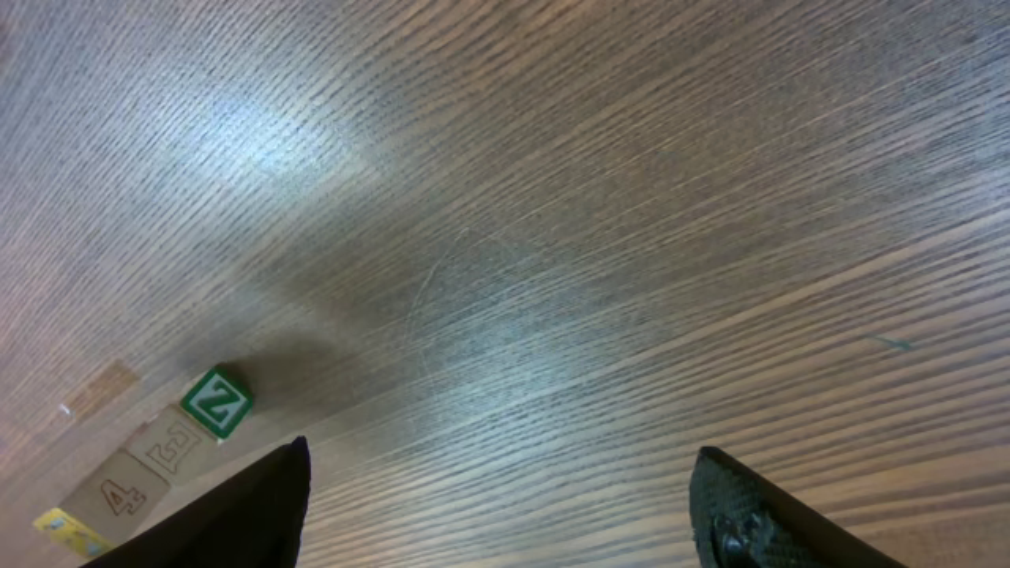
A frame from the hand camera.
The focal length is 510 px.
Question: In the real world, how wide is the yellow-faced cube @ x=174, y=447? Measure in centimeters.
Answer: The yellow-faced cube @ x=174, y=447 has a width of 3.4 cm.

